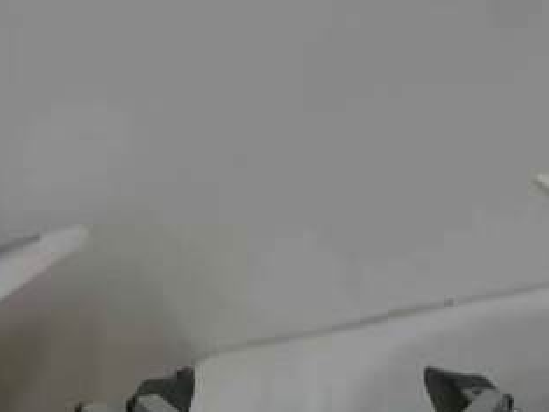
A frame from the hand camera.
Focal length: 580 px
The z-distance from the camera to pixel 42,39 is 68.9 cm.
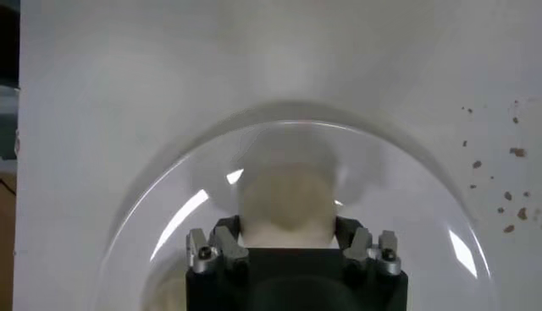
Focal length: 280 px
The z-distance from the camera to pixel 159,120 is 24.2 cm.
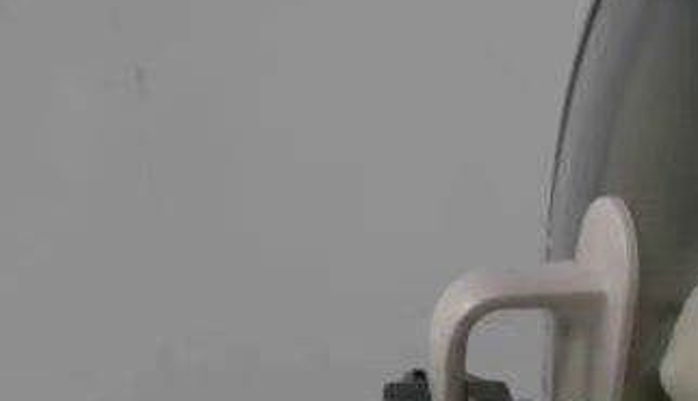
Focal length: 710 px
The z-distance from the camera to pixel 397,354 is 49.4 cm.
